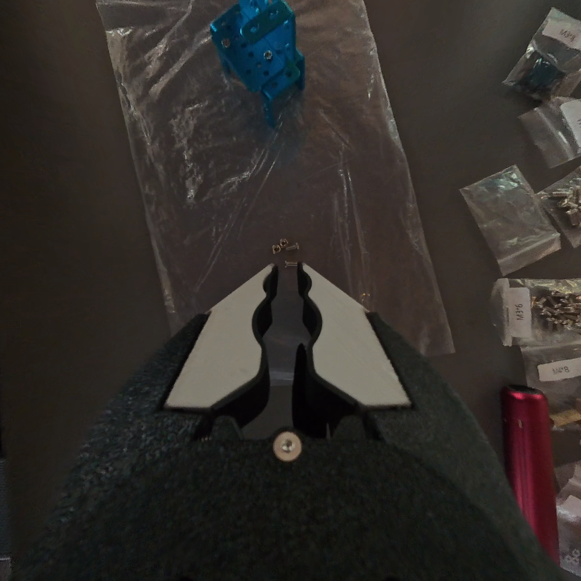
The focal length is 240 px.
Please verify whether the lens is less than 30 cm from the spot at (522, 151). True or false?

True.

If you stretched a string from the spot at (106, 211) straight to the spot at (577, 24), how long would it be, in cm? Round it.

Roughly 32 cm.

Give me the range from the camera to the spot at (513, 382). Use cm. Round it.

Estimated at 15 cm.

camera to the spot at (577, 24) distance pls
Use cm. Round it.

Estimated at 15 cm.

